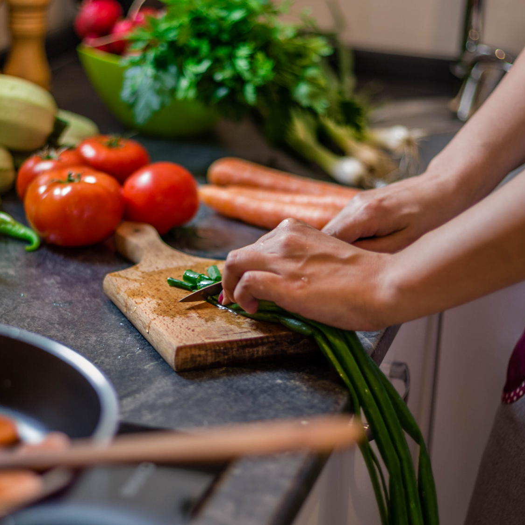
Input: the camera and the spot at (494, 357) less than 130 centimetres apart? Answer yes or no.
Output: Yes.
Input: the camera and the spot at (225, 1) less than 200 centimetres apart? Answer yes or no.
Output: Yes.
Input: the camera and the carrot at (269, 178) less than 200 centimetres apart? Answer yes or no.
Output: Yes.
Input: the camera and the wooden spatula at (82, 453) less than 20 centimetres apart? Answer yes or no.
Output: No.
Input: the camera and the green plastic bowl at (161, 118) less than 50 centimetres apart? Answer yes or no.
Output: No.
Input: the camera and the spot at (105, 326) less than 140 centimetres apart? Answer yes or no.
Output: Yes.
